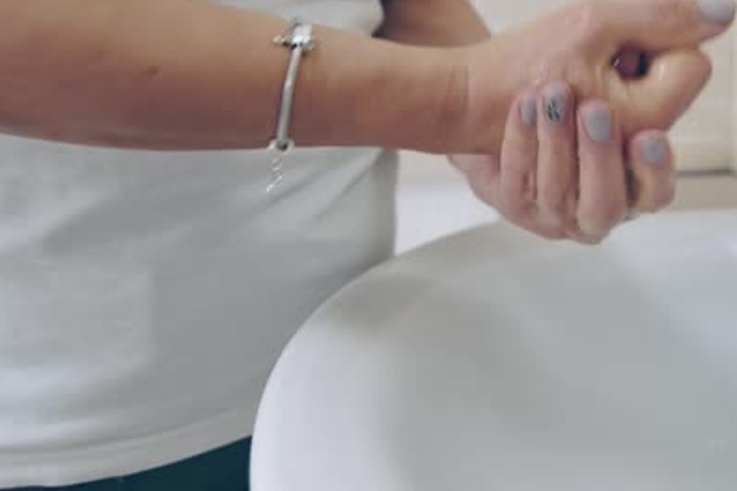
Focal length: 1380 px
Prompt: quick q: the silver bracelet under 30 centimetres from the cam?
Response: no

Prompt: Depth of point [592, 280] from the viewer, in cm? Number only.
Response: 82.8

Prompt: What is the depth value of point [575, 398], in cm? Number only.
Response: 78.7

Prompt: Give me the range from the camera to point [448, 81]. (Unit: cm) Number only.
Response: 65.5

